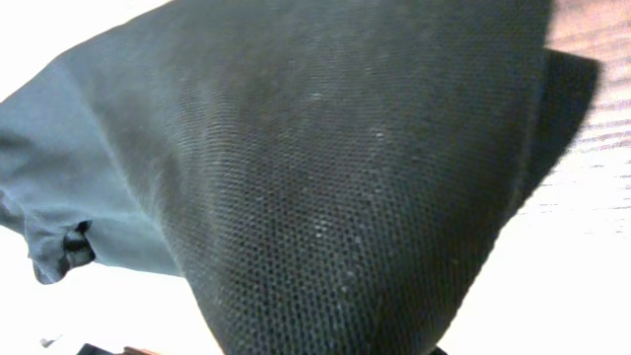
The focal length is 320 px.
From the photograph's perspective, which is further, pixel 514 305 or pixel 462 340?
pixel 462 340

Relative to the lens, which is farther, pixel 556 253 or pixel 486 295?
pixel 486 295

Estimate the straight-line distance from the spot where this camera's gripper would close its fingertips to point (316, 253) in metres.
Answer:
0.04

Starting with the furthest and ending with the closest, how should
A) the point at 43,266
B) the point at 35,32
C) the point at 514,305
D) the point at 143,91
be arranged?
the point at 43,266
the point at 35,32
the point at 514,305
the point at 143,91

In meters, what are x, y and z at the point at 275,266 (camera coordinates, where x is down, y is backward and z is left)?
(0.018, -0.062, 0.007)

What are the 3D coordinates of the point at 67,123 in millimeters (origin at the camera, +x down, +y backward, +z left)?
(-37, -221, 171)

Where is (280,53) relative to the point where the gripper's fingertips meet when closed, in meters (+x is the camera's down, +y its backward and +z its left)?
(-0.073, -0.004, 0.010)

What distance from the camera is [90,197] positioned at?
23.9 cm

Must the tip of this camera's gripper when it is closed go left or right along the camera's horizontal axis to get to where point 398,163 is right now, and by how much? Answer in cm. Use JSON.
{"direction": "right", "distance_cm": 1.8}

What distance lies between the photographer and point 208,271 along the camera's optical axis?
6.8 cm

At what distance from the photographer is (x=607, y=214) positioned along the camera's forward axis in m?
0.11

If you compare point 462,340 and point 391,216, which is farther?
point 462,340

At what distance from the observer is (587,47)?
0.09 m

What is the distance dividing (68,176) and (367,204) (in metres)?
0.27

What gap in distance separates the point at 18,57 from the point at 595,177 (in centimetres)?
35.2

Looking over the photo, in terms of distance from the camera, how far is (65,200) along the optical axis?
25.5 centimetres

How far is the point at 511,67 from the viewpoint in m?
0.08

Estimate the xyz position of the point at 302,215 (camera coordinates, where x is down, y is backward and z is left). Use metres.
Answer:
(0.008, -0.066, 0.002)

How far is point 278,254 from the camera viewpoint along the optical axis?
6.3cm

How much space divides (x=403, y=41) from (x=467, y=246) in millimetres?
54

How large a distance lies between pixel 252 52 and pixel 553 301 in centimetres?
16.6

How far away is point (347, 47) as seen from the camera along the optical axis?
0.09m

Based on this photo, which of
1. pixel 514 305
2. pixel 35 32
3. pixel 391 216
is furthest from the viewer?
pixel 35 32

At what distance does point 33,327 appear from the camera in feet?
2.58

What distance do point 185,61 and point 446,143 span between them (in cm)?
9.7

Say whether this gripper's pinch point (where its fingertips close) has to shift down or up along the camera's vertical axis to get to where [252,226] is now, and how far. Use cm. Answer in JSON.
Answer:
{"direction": "up", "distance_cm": 2.4}

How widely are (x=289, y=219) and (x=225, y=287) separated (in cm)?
1.9
